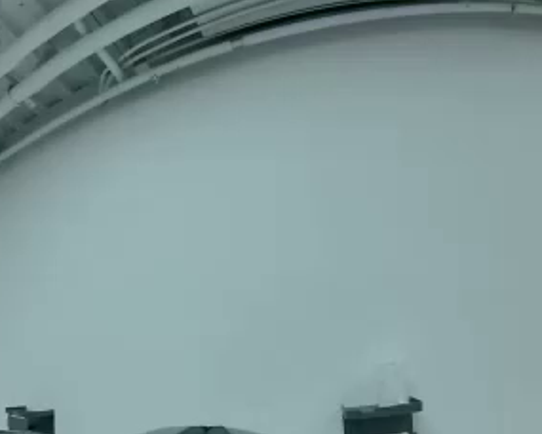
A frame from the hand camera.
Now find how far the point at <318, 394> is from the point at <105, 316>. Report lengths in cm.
around 75.9 centimeters
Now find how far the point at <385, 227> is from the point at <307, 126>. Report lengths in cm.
around 48.0 centimeters
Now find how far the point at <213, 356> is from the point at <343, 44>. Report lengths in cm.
around 143.9 centimeters
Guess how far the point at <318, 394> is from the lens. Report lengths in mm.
around 659 millimeters
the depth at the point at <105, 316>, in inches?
around 33.9 inches
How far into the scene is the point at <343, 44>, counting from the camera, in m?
around 1.328 meters
